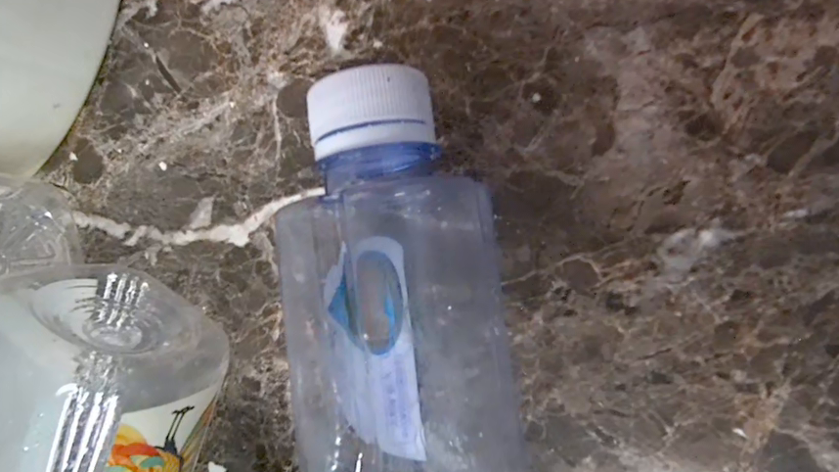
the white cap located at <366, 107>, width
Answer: 18 millimeters
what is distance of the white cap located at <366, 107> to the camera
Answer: 157 millimeters
